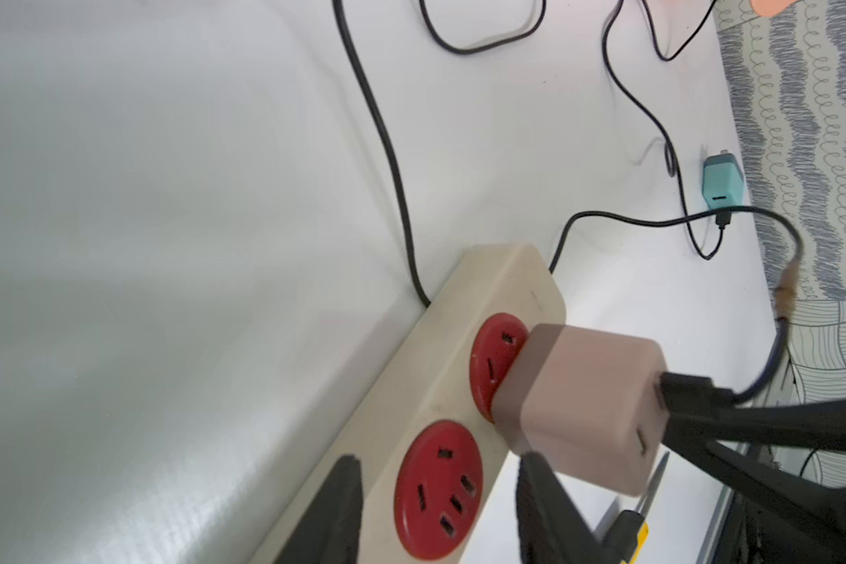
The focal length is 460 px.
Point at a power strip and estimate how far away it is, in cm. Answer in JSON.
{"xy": [500, 279], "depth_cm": 16.6}
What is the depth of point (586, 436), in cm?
13.2
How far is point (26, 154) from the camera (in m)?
0.10
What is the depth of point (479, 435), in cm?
14.9
